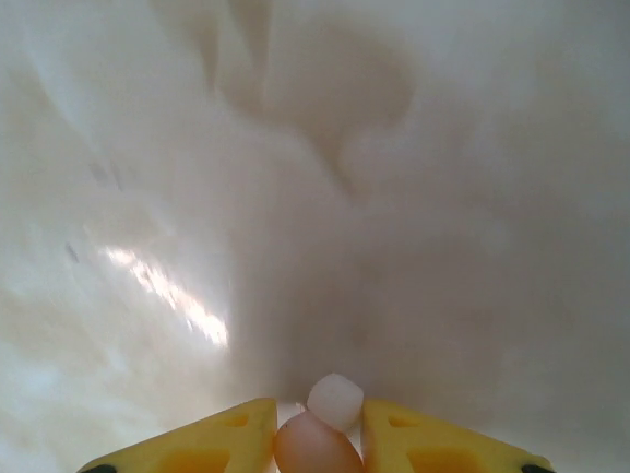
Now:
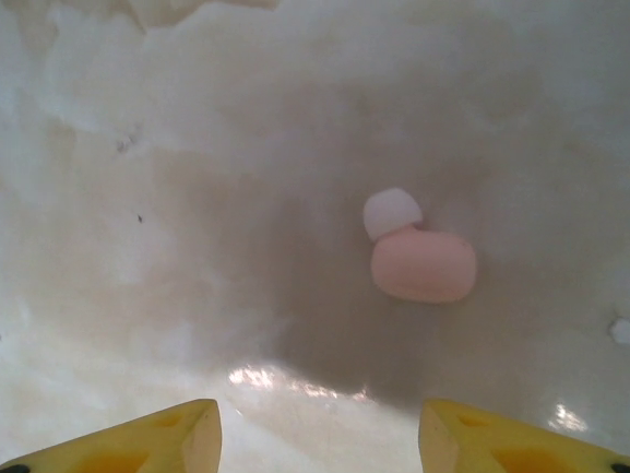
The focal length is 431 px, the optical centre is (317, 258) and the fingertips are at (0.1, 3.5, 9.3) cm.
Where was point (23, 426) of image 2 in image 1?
out of view
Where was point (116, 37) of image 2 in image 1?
[175, 69]
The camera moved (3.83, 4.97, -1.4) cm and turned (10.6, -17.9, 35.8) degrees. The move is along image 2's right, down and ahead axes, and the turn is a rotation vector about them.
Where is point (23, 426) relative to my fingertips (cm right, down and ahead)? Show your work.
In image 1: out of view, so can't triangulate
Estimated depth ≈ 14.4 cm
Right of the camera ≈ -10.0 cm
Down from the camera ≈ 5.7 cm
From the fingertips = (right, down, depth) − fingertips = (-10.0, 5.7, 14.4) − (0.1, 3.5, 9.3) = (-10.1, 2.2, 5.1) cm
If I closed now, would that point be between the fingertips? no
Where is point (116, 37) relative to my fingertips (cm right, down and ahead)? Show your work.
In image 1: (175, 69)
Lens distortion: small
Without the rotation = (175, 69) rotated by (-10.6, 17.9, -35.8) degrees = (260, 229)
Parallax in y = 229 − 37 = 192 px
Pixels from centre = 229 − 258 = -29 px
Depth = (focal length × move down − pixels from centre × move ahead) ÷ parallax = (431 × 4.97 − (-29) × (-1.4)) ÷ 192 = (2142.07 − 40.6) ÷ 192 = 2101.47 ÷ 192 = 10.9 cm
Right of the camera = (x − centre x) × depth ÷ focal length = (116 − 317) × 10.9 ÷ 431 = -5.1 cm
Down from the camera = (y − centre y) × depth ÷ focal length = (37 − 258) × 10.9 ÷ 431 = -5.6 cm
From the fingertips = (right, down, depth) − fingertips = (-5.1, -5.6, 10.9) − (0.1, 3.5, 9.3) = (-5.2, -9.1, 1.6) cm
If I closed now, would that point be between the fingertips? no
